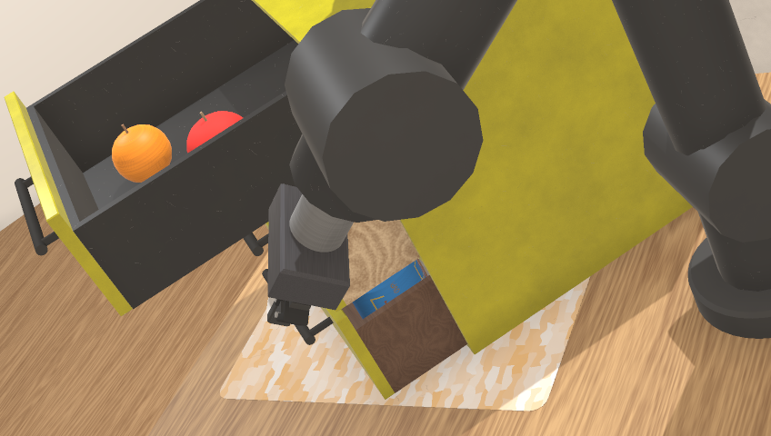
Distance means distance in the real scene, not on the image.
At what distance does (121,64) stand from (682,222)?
0.610 meters

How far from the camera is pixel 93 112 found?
1241 millimetres

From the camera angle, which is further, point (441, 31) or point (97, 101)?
point (97, 101)

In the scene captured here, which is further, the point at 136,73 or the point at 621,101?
the point at 136,73

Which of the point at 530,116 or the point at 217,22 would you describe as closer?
the point at 530,116

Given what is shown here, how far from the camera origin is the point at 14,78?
12.263 ft

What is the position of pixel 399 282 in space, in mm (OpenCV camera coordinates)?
(14, 67, 1200)

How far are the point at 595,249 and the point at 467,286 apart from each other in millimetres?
146

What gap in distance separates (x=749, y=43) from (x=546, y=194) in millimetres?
579

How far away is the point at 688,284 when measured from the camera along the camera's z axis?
1141 millimetres

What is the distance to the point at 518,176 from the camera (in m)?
1.115

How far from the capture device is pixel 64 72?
3811 millimetres

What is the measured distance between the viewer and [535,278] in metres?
1.178

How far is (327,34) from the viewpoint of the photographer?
795 millimetres

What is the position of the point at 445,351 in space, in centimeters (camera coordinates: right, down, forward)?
(6.2, 13.7, 119.0)

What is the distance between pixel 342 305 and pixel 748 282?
37.4cm

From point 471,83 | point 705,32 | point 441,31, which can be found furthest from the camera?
point 471,83

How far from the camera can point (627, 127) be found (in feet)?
3.745

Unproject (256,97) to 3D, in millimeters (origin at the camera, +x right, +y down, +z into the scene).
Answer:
(-135, -127, 1228)

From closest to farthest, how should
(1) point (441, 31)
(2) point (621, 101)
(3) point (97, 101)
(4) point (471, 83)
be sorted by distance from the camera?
(1) point (441, 31) < (4) point (471, 83) < (2) point (621, 101) < (3) point (97, 101)

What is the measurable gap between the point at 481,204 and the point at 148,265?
1.043ft

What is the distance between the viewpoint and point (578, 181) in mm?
1146

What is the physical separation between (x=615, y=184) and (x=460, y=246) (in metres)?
0.175
